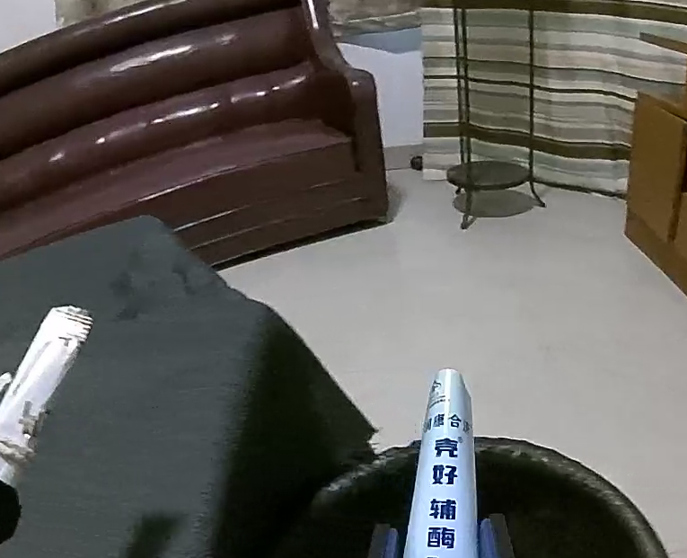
(1) Distance from camera: which is greater, the spot at column 184, row 510 or the spot at column 599, row 91?
Solution: the spot at column 599, row 91
(2) Give the pixel coordinates of the trash bin.
Solution: column 646, row 547
